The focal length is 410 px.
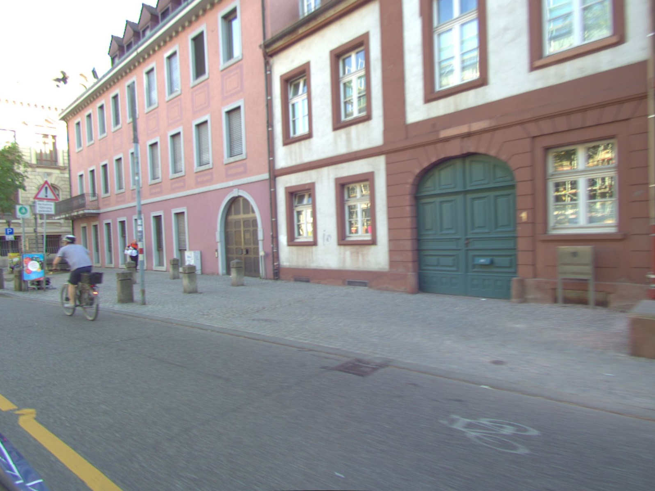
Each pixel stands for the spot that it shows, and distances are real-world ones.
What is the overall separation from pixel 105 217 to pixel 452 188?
23532mm

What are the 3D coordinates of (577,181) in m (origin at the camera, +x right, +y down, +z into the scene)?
(5.03, -1.25, 8.27)

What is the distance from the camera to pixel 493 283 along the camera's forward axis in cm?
906

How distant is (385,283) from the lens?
35.9 feet

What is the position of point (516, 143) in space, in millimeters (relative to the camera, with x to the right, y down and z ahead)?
(3878, -2029, 8407)

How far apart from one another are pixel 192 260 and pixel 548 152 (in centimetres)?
1424

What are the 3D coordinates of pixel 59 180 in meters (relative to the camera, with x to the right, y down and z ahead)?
(-26.46, -6.23, 40.11)

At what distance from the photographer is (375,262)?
11.2 metres

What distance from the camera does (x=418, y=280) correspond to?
10.3m

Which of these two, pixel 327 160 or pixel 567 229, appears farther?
pixel 327 160

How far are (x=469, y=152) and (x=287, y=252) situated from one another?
6948 mm

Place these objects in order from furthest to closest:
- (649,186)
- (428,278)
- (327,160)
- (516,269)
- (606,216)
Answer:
(327,160), (428,278), (516,269), (606,216), (649,186)

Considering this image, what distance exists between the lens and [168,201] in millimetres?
19804

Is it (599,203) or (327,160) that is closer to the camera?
(599,203)

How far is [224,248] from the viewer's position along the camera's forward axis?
1687cm

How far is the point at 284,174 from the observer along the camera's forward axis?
1372cm

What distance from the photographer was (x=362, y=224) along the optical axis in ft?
38.4

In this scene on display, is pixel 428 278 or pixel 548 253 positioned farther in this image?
pixel 428 278

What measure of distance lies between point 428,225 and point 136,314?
721cm

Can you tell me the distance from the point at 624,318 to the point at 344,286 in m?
6.91

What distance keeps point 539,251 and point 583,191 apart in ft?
4.84

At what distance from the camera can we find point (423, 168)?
993 centimetres

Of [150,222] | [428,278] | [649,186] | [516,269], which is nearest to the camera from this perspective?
[649,186]
